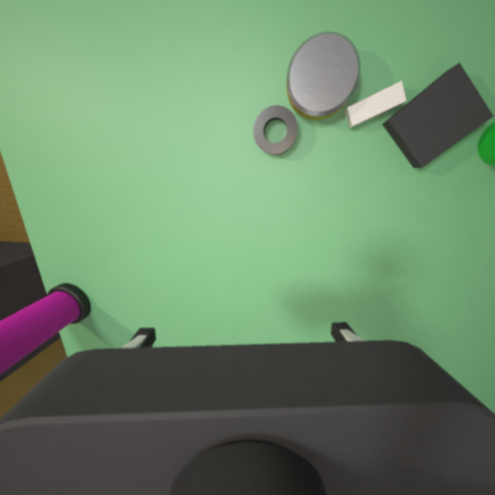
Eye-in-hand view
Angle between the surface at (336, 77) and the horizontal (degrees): 0 deg
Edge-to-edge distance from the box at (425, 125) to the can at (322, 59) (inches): 2.2 inches
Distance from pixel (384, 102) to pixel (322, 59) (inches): 3.7 inches
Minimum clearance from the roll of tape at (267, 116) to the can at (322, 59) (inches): 0.2 inches
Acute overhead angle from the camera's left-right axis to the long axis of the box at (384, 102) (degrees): 24 deg
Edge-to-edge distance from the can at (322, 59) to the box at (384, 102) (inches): 0.2 inches
